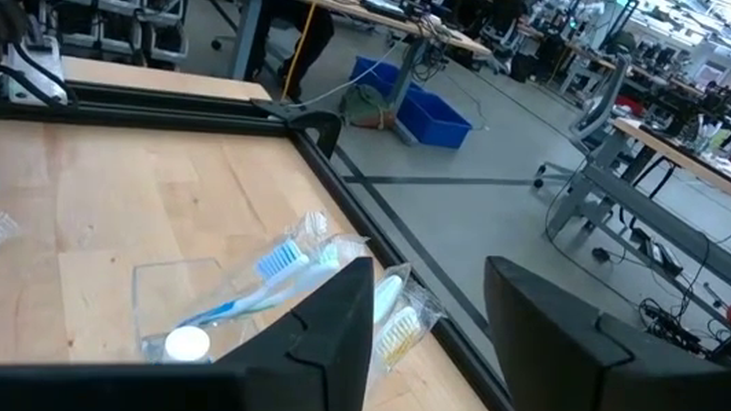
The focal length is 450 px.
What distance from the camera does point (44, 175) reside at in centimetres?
43.7

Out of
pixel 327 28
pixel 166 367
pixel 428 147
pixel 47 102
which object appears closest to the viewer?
pixel 166 367

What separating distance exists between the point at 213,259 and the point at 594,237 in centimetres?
302.9

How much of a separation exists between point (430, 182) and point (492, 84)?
3.087 metres

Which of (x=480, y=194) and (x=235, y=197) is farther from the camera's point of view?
(x=480, y=194)

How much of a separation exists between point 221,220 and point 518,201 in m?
2.759

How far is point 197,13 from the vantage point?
3.427m

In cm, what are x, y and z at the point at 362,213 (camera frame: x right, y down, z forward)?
(-0.4, 1.0, 55.3)

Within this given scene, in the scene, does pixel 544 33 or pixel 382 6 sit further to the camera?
pixel 544 33

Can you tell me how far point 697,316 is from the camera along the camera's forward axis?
2.313 m

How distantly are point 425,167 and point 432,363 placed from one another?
2.483 m

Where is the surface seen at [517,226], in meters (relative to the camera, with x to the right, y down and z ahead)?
(0.918, 0.125, 2.650)

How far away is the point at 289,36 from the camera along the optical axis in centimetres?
289.8

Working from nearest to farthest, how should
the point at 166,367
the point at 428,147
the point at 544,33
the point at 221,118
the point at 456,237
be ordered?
the point at 166,367, the point at 221,118, the point at 456,237, the point at 428,147, the point at 544,33

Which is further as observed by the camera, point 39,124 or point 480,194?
point 480,194

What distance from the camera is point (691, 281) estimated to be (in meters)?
2.295

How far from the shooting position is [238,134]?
0.633 metres

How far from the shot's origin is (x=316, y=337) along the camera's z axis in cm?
6.7

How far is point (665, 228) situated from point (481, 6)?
3300mm

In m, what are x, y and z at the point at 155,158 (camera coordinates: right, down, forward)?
(-0.242, -0.054, 0.522)

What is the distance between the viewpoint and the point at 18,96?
1.584 feet

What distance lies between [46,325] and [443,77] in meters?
4.901

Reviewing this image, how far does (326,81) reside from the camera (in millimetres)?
3273
